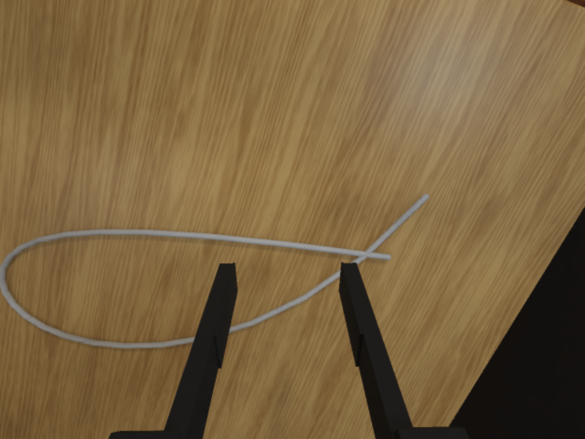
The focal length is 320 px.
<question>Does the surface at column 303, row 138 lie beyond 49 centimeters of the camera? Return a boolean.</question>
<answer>false</answer>
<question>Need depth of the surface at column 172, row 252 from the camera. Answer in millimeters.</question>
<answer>230 millimeters</answer>
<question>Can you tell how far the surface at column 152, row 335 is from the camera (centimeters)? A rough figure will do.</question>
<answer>25 centimeters</answer>
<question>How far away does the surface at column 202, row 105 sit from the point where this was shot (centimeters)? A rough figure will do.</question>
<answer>20 centimeters</answer>
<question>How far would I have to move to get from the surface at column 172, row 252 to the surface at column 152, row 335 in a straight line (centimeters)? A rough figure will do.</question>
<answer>7 centimeters</answer>
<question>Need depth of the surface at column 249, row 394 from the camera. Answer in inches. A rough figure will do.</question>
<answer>10 inches</answer>
